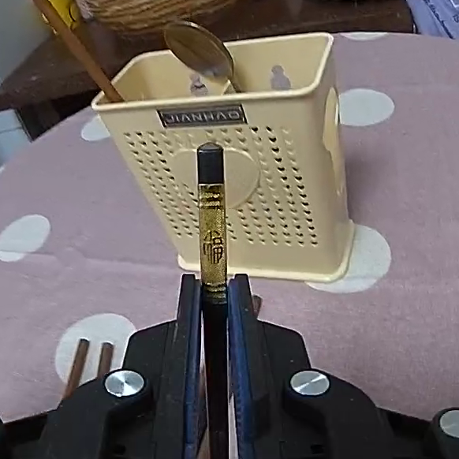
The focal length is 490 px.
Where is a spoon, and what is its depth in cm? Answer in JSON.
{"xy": [192, 43], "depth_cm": 29.9}
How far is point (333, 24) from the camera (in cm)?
68.4
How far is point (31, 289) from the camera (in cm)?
40.5
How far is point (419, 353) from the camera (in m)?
0.26
